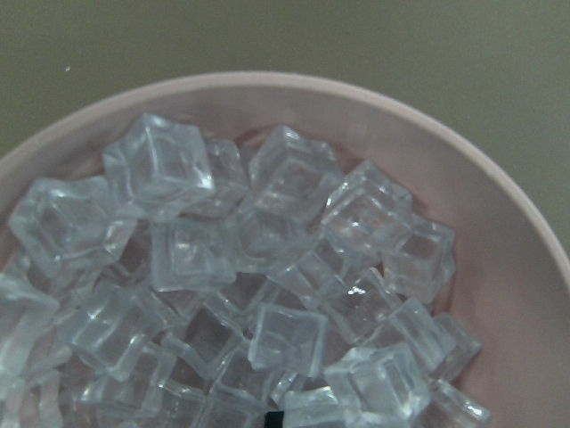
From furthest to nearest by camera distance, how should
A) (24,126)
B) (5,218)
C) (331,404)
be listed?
(24,126)
(331,404)
(5,218)

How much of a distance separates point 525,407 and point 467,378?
0.03 meters

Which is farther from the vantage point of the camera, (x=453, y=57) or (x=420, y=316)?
(x=453, y=57)

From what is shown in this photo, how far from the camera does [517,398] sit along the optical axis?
14.5cm

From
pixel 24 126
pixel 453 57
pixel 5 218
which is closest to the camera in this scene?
pixel 5 218

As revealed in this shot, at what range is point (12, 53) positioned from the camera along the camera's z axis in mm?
189

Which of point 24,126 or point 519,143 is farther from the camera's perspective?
point 519,143

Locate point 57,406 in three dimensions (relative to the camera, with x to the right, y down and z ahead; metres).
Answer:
(-0.077, 0.064, 0.138)

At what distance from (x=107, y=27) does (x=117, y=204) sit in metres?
0.12

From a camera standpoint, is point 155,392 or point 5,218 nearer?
point 5,218

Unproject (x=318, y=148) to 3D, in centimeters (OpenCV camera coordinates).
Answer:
(1.1, -2.2, 13.6)

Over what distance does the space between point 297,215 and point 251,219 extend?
1.6 cm

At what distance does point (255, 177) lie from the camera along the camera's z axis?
5.33 inches

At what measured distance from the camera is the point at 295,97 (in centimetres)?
11.1

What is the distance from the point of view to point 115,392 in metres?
0.15

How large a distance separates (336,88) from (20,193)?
0.09 m

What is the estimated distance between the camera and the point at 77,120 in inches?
4.00

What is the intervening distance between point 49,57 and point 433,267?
0.19 metres

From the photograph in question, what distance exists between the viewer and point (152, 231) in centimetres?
13.1

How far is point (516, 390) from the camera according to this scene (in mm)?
145

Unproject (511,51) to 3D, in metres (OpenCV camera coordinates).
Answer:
(0.119, -0.087, 0.217)

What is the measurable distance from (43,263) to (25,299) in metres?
0.01

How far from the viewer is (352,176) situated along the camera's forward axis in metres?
0.14
